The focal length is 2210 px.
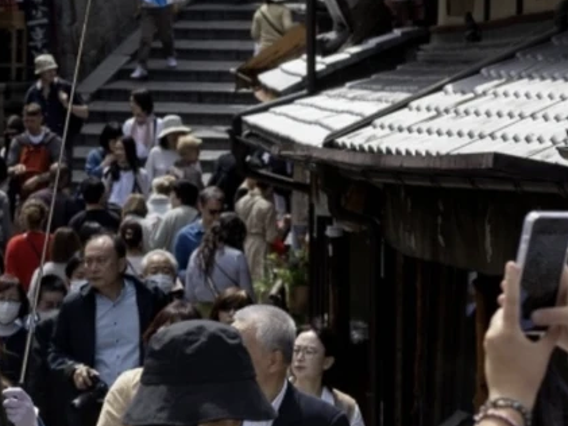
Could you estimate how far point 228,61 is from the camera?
1324 inches

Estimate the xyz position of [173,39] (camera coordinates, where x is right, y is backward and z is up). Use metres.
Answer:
(-1.69, -33.94, 2.66)

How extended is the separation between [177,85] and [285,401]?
81.2 feet

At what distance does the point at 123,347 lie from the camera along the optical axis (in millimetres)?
13568

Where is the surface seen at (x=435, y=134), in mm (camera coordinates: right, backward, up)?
(760, -11291, 398)

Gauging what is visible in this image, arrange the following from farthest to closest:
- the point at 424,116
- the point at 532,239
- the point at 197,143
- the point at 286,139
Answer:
the point at 197,143 → the point at 286,139 → the point at 424,116 → the point at 532,239

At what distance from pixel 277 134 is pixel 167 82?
60.0ft

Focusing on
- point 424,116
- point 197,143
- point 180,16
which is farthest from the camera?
point 180,16

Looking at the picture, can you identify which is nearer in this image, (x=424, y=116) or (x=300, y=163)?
(x=424, y=116)

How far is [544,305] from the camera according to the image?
150 inches

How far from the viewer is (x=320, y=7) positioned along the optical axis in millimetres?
24467

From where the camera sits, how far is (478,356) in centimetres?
1226

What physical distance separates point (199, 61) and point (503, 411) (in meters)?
30.2

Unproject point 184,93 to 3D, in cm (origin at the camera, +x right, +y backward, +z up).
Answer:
(-147, -3262, 176)

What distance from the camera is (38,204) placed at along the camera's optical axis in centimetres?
1817

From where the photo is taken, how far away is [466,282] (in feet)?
42.5

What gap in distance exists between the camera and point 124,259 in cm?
1381

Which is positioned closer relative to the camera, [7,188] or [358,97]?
[358,97]

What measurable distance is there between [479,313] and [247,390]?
661 centimetres

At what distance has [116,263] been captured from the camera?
1356 centimetres

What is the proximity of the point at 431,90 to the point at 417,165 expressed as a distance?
236 cm

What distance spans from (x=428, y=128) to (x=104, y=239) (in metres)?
2.80

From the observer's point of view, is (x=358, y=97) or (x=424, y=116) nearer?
(x=424, y=116)
